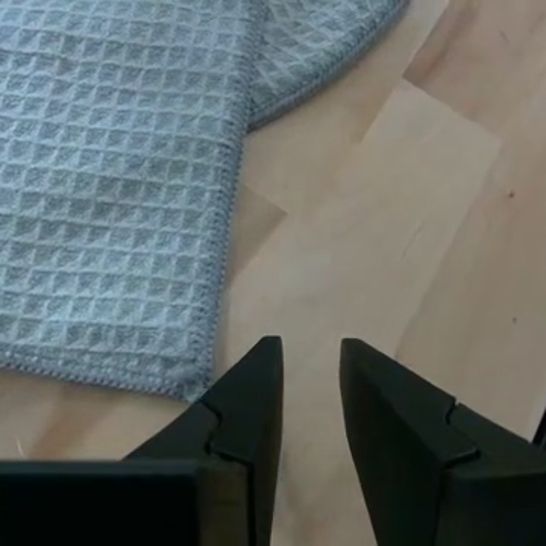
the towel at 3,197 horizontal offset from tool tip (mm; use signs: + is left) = 88
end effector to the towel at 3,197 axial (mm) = 48
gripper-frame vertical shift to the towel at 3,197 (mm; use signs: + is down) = -28
